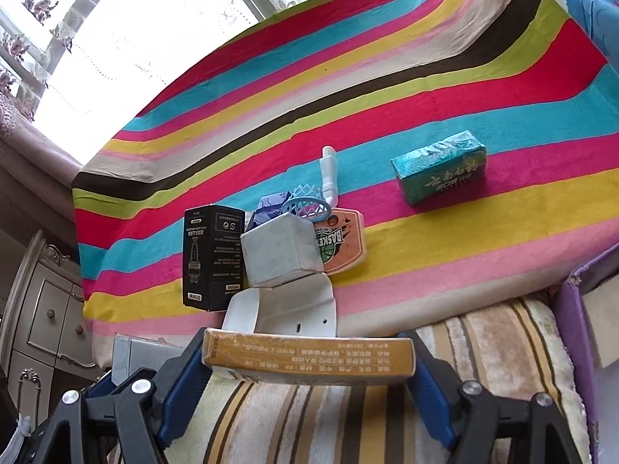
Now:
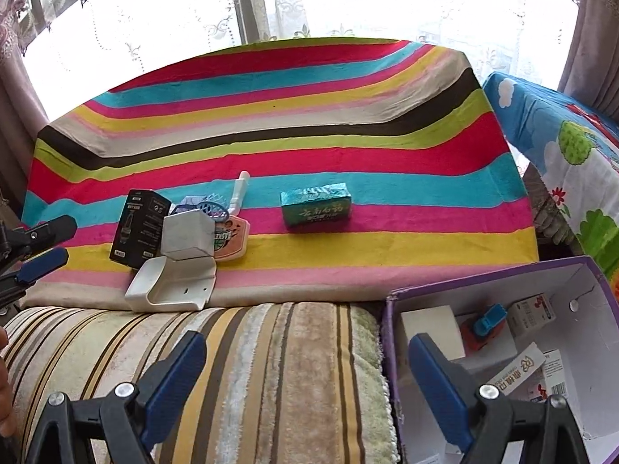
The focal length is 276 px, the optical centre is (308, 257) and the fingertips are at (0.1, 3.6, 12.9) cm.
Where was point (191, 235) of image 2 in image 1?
[287, 255]
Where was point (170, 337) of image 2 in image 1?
[306, 407]
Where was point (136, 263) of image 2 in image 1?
[220, 303]
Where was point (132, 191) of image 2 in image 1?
[190, 213]
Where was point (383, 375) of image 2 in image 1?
[578, 394]
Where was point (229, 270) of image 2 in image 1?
[351, 285]
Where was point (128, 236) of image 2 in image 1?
[198, 272]
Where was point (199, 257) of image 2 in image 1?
[304, 276]
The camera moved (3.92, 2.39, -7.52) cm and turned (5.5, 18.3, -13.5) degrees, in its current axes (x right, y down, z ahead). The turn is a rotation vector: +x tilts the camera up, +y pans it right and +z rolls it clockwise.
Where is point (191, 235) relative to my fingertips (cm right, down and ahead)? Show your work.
Match in image 1: (287, 255)
Lens distortion: small
Corrected for the turn = (287, 255) rotated by (-5.5, -18.3, 13.5) degrees = (191, 266)
Parallax in y = 266 - 235 = 31 px
Pixels from centre = 266 - 257 = 9 px
Depth = (focal length × move down - pixels from centre × move ahead) / parallax = (276 × 2.39 - 9 × (-7.52)) / 31 = (659.64 - (-67.68)) / 31 = 727.32 / 31 = 23.5 cm
Right of the camera ≈ -10.7 cm
Down from the camera ≈ -1.9 cm
Offset = (right, down, depth) - fingertips = (-10.7, -1.9, 23.5) - (0.1, 3.6, 12.9) = (-10.8, -5.5, 10.6) cm
Between the fingers? no
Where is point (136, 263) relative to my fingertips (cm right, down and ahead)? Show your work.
Match in image 1: (220, 303)
Lens distortion: too large to triangulate
Depth ≈ 24.4 cm
Right of the camera ≈ -17.7 cm
Down from the camera ≈ 0.7 cm
Offset = (right, down, depth) - fingertips = (-17.7, 0.7, 24.4) - (0.1, 3.6, 12.9) = (-17.8, -2.9, 11.5) cm
Between the fingers? no
